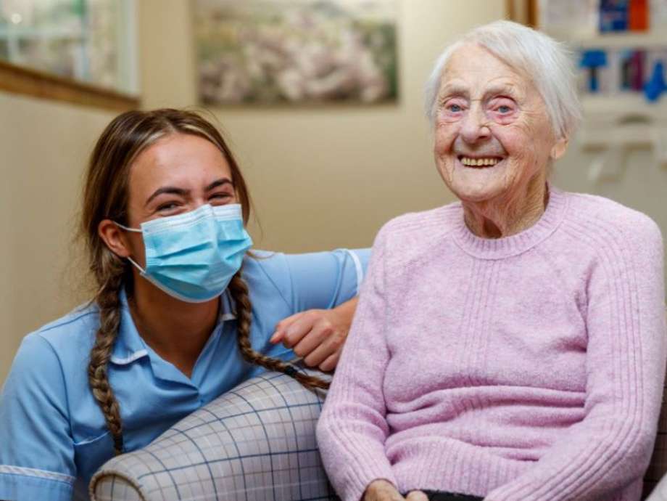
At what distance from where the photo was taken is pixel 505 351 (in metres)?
1.79

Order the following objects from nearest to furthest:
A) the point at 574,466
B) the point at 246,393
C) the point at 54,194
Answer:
1. the point at 574,466
2. the point at 246,393
3. the point at 54,194

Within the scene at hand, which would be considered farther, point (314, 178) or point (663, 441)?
point (314, 178)

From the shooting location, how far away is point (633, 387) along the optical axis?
5.36 feet

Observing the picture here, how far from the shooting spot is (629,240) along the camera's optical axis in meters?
1.73

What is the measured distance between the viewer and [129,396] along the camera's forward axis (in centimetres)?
198

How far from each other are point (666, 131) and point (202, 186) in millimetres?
3327

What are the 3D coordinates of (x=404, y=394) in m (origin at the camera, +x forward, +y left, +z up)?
(1.91, -0.13, -0.27)

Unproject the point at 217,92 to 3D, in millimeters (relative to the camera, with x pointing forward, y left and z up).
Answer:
(5707, 658, 897)

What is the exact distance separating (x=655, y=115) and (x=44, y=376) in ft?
12.0

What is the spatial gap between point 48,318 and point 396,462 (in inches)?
83.3

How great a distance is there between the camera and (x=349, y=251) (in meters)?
2.42

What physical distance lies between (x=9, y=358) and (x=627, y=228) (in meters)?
2.23

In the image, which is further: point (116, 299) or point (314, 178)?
point (314, 178)

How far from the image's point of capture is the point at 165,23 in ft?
18.7

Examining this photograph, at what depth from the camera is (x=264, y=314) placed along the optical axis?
217cm

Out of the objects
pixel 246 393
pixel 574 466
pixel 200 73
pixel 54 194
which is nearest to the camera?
pixel 574 466

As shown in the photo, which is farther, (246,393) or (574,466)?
(246,393)

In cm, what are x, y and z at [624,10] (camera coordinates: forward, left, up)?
(475, -138, 113)

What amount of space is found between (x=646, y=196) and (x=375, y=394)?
3.23 m

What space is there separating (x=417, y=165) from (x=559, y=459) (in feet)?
13.8

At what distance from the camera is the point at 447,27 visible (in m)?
5.68

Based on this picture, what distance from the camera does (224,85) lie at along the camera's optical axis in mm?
5699
